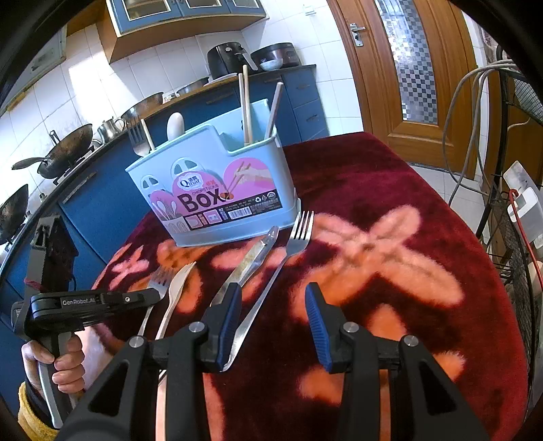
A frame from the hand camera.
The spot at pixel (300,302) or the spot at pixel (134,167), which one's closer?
spot at pixel (300,302)
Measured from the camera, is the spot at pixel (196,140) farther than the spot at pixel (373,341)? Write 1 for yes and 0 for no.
1
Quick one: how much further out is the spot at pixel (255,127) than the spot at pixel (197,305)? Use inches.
1.4
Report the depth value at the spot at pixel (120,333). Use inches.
7.2
